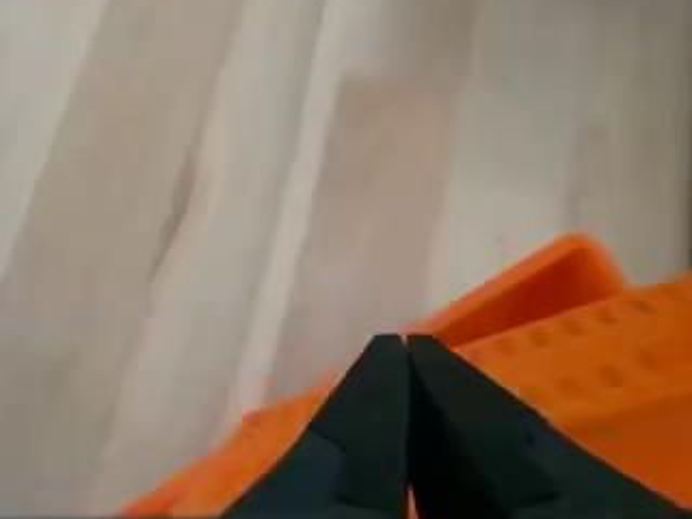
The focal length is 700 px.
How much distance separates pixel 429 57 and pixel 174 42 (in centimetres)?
9.8

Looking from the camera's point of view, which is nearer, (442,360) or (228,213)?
(442,360)

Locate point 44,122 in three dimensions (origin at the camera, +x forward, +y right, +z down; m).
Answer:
(0.245, -0.106, -0.048)

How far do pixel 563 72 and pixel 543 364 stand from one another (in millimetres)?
184

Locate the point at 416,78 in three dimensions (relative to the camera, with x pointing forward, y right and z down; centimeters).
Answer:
(27.2, 2.7, -7.0)

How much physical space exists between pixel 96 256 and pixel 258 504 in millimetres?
193

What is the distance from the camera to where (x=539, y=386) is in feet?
0.417

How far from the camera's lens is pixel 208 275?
0.238 meters

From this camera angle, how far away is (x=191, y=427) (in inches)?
8.82

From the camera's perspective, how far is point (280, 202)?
0.819 feet

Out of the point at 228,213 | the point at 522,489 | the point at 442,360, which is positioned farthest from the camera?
the point at 228,213

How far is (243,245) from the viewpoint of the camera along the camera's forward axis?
24.3 centimetres

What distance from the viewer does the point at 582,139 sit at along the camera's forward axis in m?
0.276

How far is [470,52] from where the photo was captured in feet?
0.916

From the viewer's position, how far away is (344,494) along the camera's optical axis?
0.060 m

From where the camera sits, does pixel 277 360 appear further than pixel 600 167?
No

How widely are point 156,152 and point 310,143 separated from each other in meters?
0.055

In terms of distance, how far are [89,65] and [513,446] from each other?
0.232m

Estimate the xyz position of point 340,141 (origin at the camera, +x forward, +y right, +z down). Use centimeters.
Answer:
(26.0, -0.2, -4.4)

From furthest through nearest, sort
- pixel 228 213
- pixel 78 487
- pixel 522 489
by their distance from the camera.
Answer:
1. pixel 228 213
2. pixel 78 487
3. pixel 522 489

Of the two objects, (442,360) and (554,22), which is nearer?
(442,360)

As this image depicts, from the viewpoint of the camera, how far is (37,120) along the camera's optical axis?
0.245 m

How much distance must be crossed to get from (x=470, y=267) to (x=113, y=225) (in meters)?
0.126
